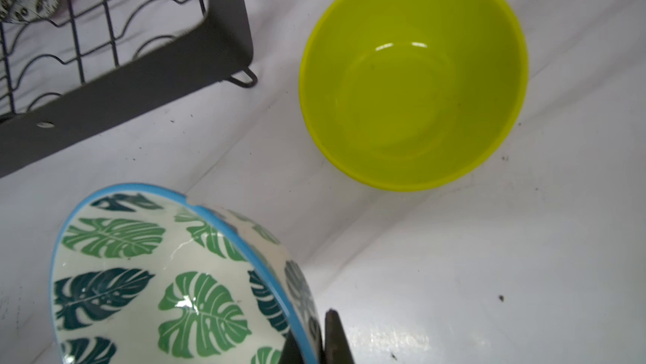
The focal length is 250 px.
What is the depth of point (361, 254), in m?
0.183
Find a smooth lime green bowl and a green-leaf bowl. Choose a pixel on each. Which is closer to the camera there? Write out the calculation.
Smooth lime green bowl: at (414, 85), depth ≈ 16.8 cm
Green-leaf bowl: at (155, 300), depth ≈ 13.0 cm
Compare the depths: 13.0 < 16.8
Closer: green-leaf bowl
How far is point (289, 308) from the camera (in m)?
0.063
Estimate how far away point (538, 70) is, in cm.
15.9
